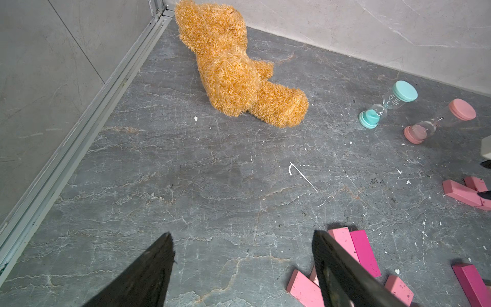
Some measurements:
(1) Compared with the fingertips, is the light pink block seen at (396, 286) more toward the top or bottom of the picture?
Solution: Bottom.
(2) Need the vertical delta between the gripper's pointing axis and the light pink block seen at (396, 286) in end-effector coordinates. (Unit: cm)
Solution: 19.4 down
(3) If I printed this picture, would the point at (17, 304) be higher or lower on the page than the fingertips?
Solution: Lower.
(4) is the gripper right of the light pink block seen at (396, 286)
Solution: No.
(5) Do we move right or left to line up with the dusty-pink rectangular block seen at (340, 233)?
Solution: right
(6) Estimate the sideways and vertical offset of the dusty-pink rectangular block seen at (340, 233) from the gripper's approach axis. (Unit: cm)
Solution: 15.1 right, then 14.8 down
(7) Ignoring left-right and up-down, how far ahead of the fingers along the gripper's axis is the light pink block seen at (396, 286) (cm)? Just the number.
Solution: 7.5
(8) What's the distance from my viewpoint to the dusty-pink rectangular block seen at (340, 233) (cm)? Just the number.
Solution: 27.1
